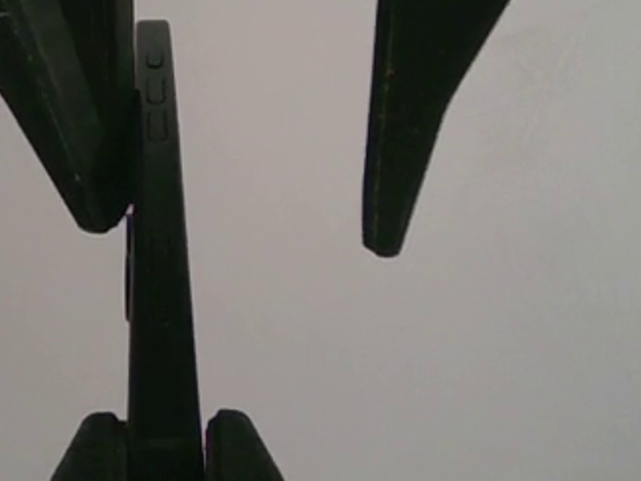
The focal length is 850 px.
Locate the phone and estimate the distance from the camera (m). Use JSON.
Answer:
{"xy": [163, 311], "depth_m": 0.102}

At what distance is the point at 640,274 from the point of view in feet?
2.297

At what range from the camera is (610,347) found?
0.708 m

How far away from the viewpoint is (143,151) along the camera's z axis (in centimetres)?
13.3

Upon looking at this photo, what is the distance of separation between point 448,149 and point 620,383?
24.3cm

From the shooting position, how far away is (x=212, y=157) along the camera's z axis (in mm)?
553

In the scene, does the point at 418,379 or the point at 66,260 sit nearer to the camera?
the point at 66,260

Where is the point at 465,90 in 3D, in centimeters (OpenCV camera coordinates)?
(9.7, -10.5, 60.8)

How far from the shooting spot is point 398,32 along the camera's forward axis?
0.107 m

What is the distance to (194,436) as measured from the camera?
88 millimetres

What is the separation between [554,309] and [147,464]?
625mm

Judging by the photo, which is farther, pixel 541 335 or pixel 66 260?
pixel 541 335

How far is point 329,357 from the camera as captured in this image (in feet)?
2.035

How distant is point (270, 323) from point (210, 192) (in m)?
0.103

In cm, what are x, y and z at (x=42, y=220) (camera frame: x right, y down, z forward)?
(-17.7, -1.2, 52.1)

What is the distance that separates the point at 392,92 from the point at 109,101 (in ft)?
0.176

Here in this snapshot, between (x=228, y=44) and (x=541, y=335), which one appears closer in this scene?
(x=228, y=44)

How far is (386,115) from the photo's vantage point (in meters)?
0.117
